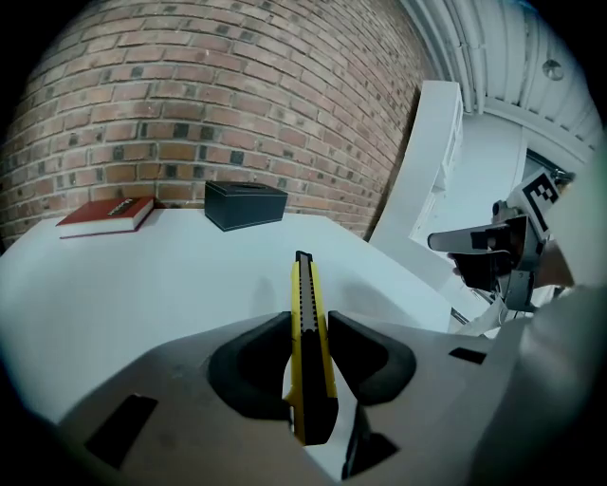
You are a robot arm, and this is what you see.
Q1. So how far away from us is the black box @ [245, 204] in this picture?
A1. 312 mm

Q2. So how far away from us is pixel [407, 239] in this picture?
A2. 777 mm

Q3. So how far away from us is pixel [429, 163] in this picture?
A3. 622 mm

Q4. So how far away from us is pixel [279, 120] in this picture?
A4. 376 mm

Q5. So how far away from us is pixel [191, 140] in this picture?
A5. 280 mm

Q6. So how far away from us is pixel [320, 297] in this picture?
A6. 119 mm

